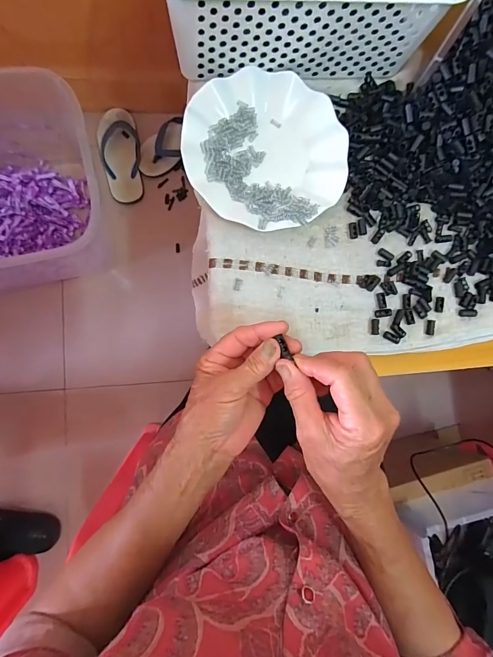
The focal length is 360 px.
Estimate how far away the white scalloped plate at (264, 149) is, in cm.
40.9
